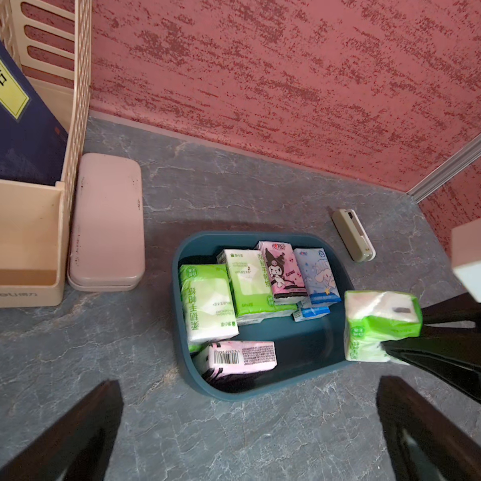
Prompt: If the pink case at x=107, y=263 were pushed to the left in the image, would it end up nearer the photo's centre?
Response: no

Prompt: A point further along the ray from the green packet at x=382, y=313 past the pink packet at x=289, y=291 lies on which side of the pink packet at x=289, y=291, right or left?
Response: left

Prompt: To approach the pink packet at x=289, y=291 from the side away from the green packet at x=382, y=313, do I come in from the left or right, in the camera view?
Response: left

